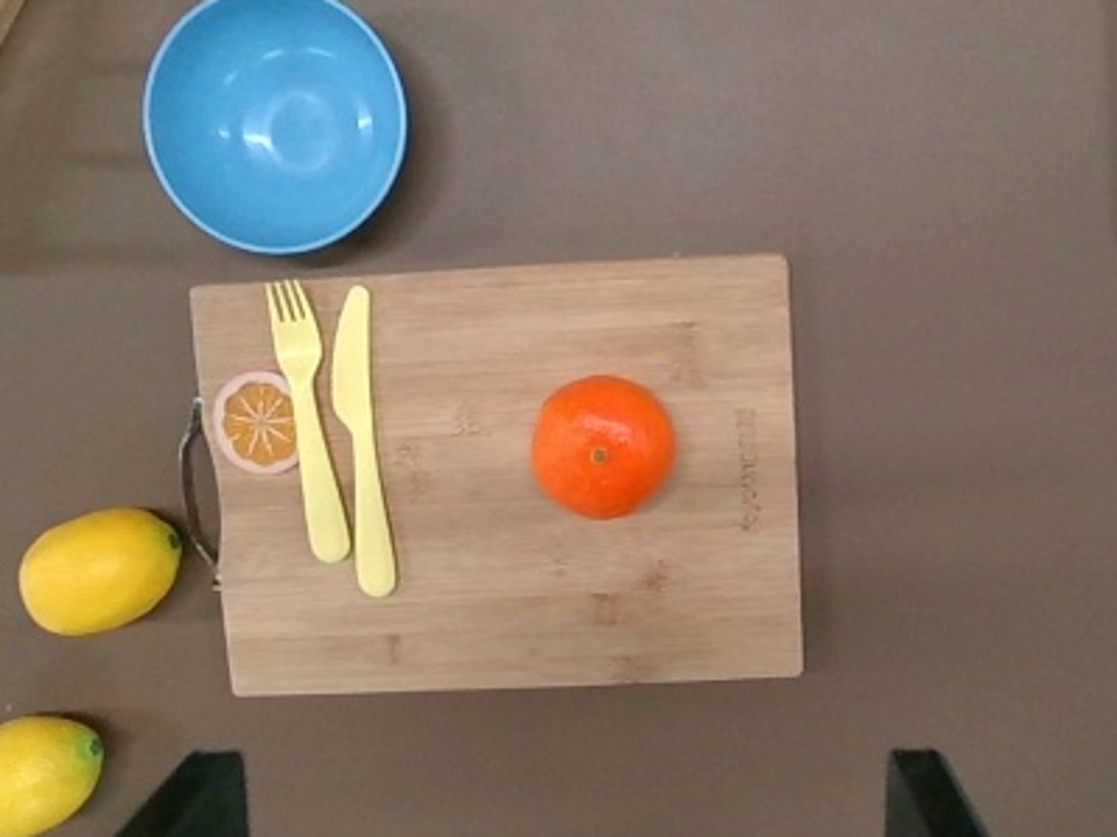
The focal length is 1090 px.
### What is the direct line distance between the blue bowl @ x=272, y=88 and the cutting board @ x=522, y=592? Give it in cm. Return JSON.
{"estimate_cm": 30.6}

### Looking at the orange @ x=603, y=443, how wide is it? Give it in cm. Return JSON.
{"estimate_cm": 7.1}

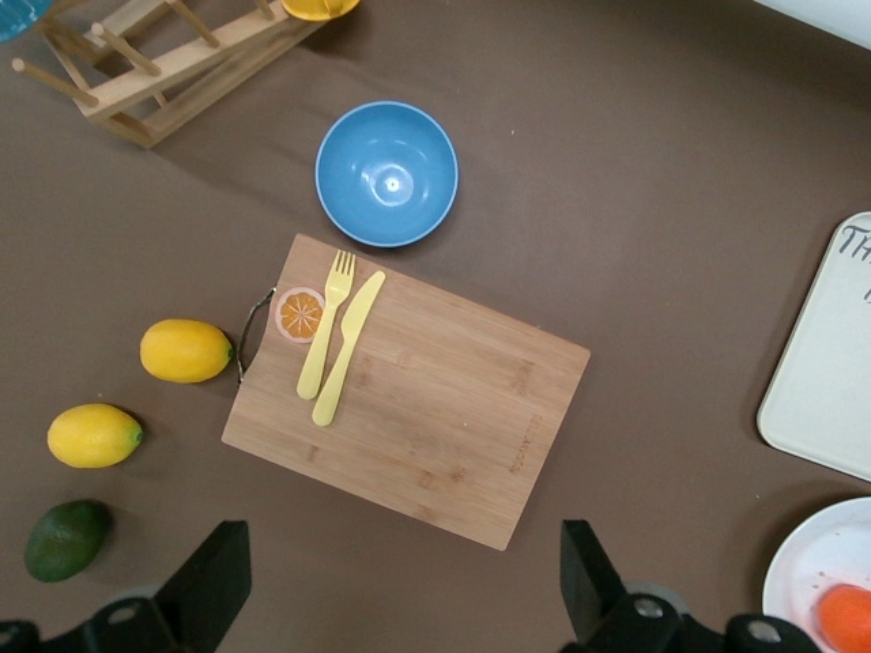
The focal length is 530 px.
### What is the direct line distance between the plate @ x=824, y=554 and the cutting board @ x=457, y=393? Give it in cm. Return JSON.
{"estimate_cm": 44.6}

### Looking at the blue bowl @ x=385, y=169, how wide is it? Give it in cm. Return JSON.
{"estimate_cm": 13.5}

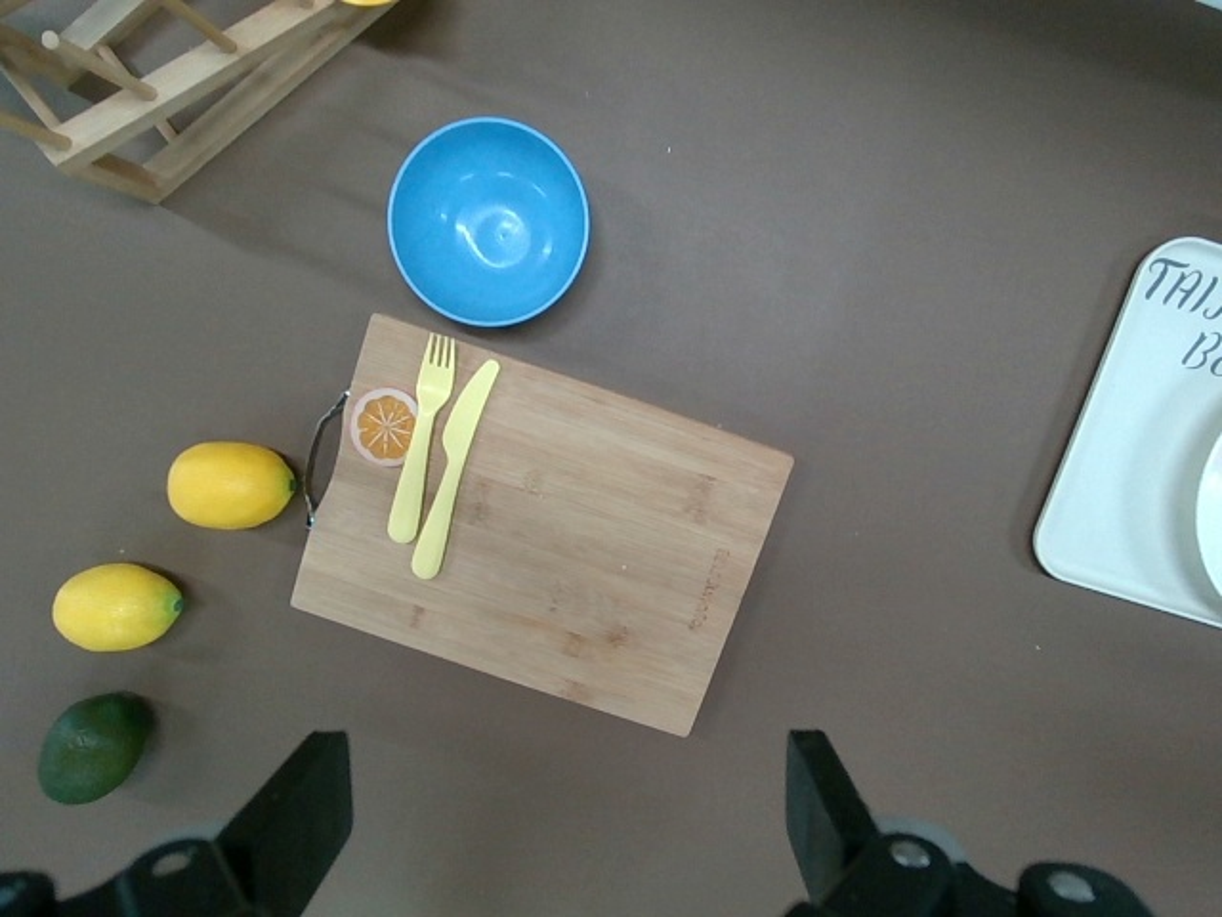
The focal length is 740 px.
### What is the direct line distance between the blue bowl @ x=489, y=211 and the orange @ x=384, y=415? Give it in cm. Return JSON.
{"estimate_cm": 16.7}

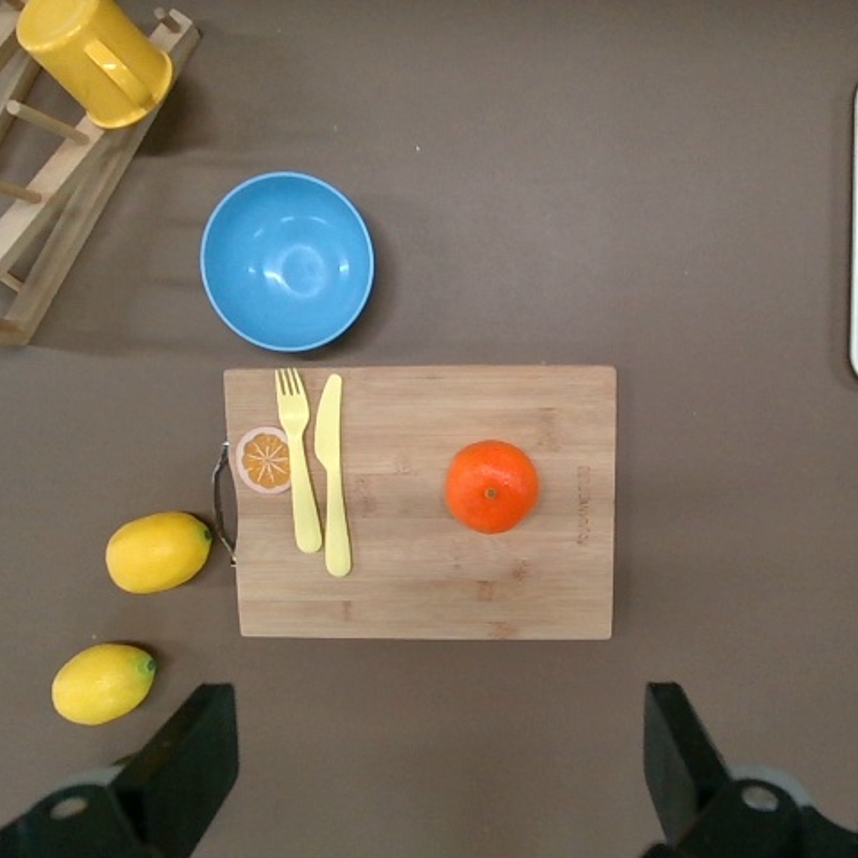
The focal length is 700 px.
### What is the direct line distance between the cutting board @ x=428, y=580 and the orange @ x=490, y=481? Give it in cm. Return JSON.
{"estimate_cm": 12.7}

